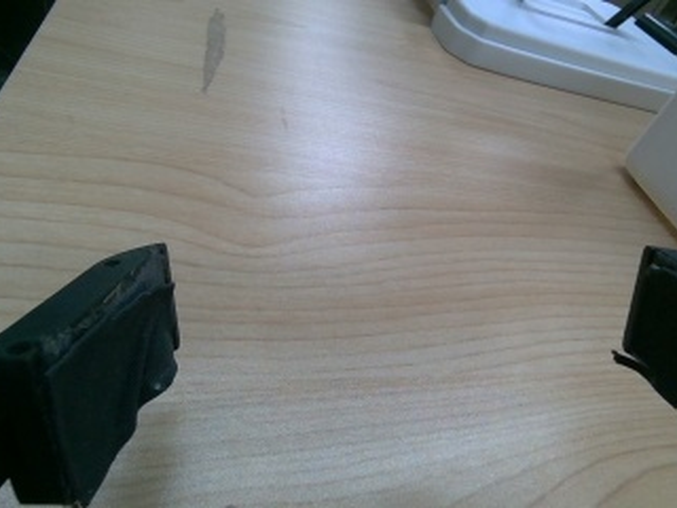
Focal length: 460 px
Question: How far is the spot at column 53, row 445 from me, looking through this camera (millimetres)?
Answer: 59mm or so.

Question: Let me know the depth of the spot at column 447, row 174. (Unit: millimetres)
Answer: Depth: 240mm.

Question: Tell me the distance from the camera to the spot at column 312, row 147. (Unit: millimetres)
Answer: Around 225mm.

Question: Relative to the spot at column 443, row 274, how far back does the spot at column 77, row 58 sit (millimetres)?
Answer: Estimated 33mm.

